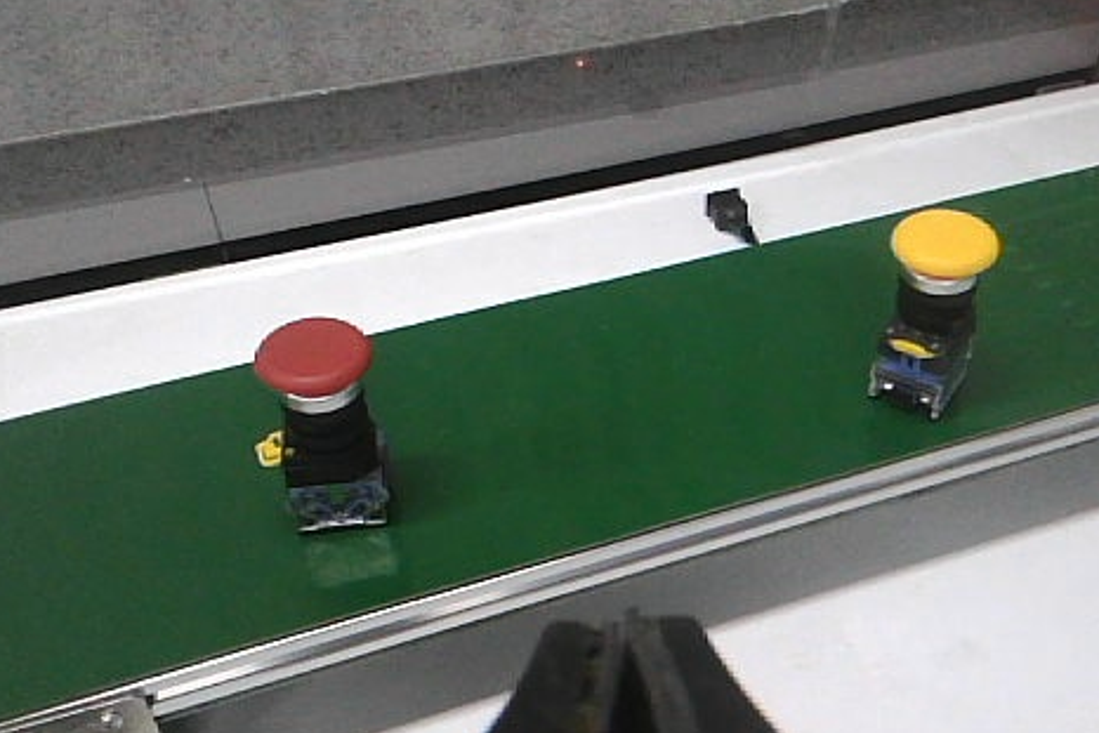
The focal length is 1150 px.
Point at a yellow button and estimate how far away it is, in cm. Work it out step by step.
Location: (939, 241)
Endpoints: (892, 245), (998, 245)
Size in pixels = 998 - 892 = 106 px
Real size ≈ 3.7 cm
Distance = focal length * real size / size in pixels = 1150 * 3.7 / 106 = 40.1 cm
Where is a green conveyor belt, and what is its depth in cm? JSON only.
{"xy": [86, 547], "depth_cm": 42.2}
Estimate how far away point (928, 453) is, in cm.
45.0
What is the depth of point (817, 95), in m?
0.728
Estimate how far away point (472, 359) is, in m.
0.492
